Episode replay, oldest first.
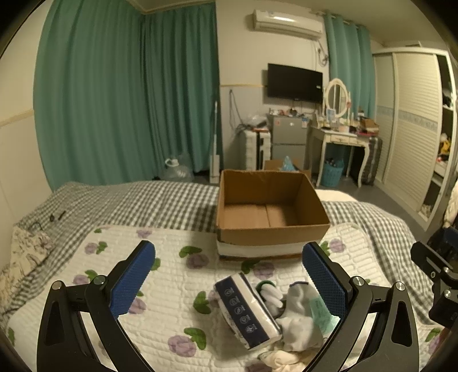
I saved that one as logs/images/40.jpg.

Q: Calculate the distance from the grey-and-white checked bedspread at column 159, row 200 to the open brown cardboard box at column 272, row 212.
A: It's about 330 millimeters.
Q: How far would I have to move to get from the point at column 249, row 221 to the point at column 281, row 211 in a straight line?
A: It's about 100 millimeters.
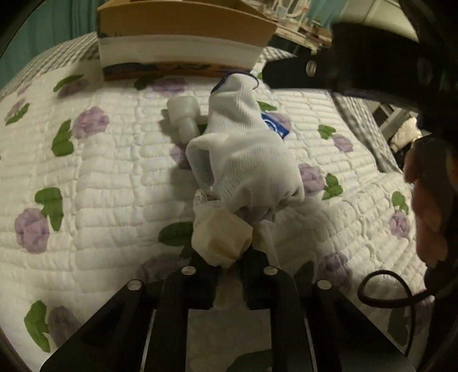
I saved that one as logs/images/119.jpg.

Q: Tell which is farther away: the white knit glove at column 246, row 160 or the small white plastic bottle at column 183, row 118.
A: The small white plastic bottle.
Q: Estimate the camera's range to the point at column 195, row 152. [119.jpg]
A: Roughly 124 millimeters.
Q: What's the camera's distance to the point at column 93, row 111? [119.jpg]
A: I'd estimate 133 millimeters.
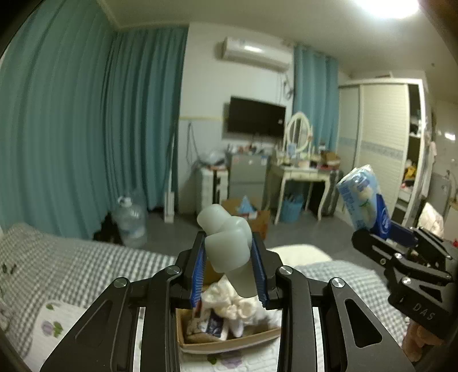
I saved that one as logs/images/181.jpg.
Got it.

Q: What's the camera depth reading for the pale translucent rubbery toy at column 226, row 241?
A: Roughly 99 millimeters from the viewpoint.
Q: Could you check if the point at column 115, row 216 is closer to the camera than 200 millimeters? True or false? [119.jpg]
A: True.
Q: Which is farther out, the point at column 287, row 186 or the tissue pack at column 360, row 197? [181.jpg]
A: The point at column 287, row 186 is more distant.
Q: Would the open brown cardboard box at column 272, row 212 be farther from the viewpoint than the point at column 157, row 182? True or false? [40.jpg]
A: False.
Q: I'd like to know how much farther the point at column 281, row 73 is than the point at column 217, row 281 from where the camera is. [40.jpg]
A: The point at column 281, row 73 is farther by 1330 millimeters.
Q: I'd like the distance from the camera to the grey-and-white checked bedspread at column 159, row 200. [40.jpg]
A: 511 millimeters, roughly.
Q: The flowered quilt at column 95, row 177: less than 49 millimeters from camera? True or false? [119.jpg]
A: False.
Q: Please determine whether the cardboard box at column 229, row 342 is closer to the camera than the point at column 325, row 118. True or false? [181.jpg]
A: True.
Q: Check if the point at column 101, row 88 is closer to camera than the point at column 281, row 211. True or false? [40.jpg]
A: False.
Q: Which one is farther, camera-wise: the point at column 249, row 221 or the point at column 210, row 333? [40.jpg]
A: That's the point at column 249, row 221.
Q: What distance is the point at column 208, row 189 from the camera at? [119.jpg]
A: It's about 125 millimeters away.
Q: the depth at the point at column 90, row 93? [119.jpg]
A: 140 millimeters from the camera.
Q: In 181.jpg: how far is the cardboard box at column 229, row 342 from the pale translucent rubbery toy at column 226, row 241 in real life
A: approx 209 millimeters
